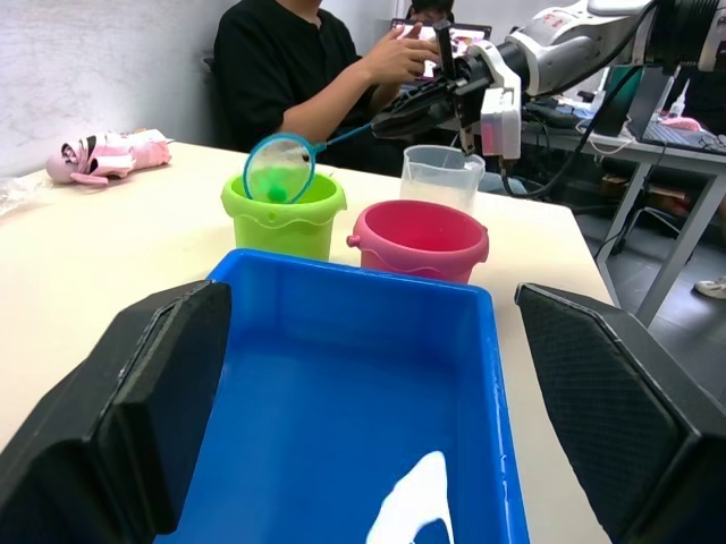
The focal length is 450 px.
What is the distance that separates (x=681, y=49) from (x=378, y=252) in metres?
0.283

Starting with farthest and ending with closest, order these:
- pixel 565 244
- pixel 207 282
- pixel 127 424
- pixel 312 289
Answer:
1. pixel 565 244
2. pixel 312 289
3. pixel 207 282
4. pixel 127 424

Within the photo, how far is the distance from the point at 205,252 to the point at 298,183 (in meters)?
0.131

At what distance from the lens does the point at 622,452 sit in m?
0.063

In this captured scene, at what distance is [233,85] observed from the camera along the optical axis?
925 mm

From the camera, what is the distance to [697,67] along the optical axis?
0.343 m

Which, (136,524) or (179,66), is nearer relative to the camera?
(136,524)

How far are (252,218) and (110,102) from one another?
538 millimetres

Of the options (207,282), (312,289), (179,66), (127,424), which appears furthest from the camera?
(179,66)

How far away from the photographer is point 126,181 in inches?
25.00

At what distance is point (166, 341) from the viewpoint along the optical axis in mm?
64

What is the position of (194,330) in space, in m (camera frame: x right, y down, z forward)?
(-0.027, 0.010, 0.073)

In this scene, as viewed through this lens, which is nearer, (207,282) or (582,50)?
(207,282)

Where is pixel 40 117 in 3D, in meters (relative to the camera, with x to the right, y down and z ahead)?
(-0.450, -0.219, 0.625)

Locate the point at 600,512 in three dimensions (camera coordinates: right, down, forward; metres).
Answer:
(0.037, 0.037, 0.068)

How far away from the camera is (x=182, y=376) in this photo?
0.219ft

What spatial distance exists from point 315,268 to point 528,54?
0.249m

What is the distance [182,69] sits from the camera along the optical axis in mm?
863

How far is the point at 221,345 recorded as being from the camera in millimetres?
91

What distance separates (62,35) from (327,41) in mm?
593

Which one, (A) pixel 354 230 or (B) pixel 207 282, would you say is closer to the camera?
(B) pixel 207 282

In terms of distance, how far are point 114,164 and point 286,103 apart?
17.49 inches

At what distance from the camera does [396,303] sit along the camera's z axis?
1.035 feet
